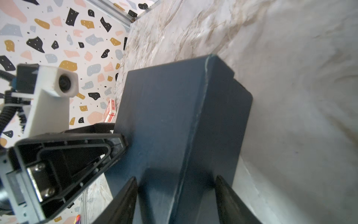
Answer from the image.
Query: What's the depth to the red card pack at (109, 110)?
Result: 42.7 centimetres.
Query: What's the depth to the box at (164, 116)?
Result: 9.1 centimetres.
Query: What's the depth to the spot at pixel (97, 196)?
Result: 43.5 centimetres.
